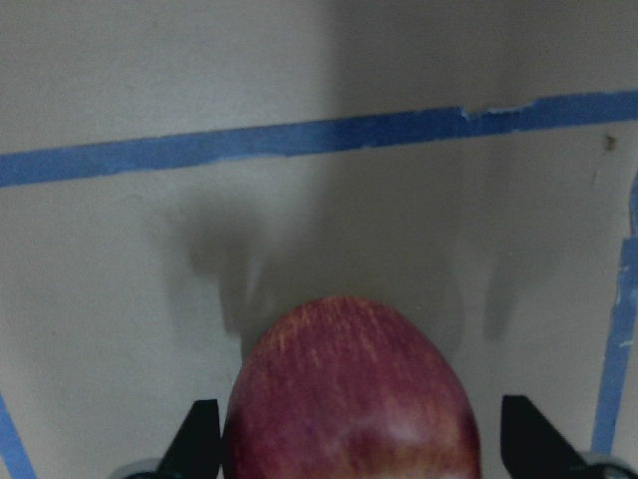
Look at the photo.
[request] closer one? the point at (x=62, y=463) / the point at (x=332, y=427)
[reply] The point at (x=332, y=427)
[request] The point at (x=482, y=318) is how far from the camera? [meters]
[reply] ~0.172 m
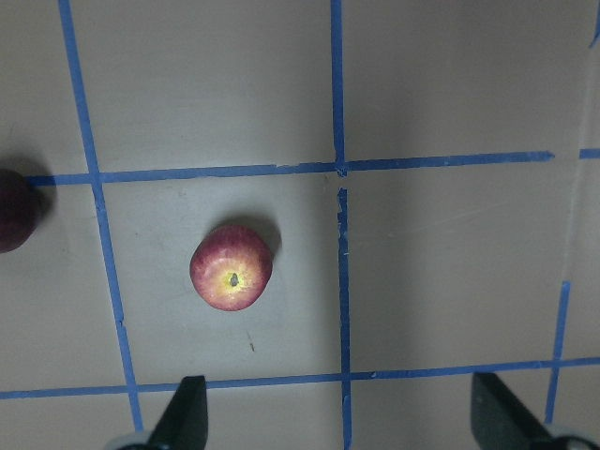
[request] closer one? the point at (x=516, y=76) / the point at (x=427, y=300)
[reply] The point at (x=516, y=76)
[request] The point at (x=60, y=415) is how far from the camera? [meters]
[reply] ~0.493 m
